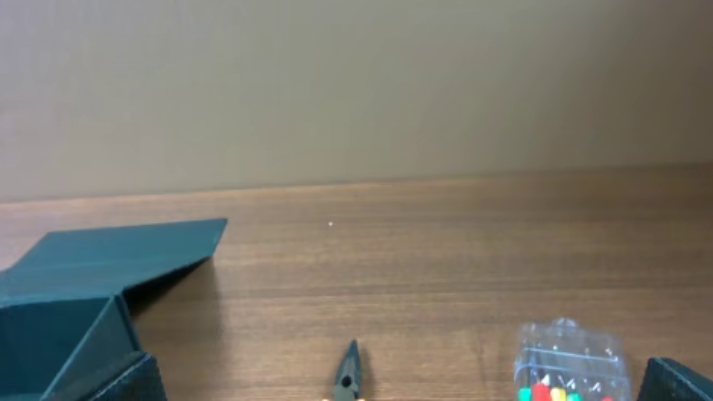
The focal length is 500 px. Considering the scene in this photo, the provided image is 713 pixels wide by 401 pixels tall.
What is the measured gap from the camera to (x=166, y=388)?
35.8cm

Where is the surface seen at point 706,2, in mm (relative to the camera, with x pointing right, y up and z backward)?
(402, 229, -526)

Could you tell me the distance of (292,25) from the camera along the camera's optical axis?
558mm

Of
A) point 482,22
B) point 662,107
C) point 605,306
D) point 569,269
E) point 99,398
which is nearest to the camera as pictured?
point 99,398

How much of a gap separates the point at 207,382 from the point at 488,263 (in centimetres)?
25.8

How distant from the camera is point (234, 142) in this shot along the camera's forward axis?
626 mm

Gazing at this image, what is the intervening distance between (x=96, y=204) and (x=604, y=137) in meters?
0.646

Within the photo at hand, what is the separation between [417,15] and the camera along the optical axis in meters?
0.548

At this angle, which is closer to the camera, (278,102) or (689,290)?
(689,290)

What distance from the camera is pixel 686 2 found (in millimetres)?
527

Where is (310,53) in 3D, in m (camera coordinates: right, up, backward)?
(-0.051, 0.168, -0.572)

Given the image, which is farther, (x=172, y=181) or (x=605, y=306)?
(x=172, y=181)

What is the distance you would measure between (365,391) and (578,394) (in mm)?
137

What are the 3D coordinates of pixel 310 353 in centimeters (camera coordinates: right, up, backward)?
(-3.3, -11.4, -37.3)

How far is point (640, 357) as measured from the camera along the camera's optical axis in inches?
13.17

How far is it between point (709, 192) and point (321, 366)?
496 mm

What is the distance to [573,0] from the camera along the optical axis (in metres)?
0.532

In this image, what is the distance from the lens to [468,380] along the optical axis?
0.333m

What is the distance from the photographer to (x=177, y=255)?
1.684ft

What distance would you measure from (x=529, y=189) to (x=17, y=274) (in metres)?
0.545

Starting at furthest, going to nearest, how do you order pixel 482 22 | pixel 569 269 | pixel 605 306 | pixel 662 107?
pixel 662 107 > pixel 482 22 > pixel 569 269 > pixel 605 306

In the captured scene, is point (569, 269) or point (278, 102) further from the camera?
point (278, 102)

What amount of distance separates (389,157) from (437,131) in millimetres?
68
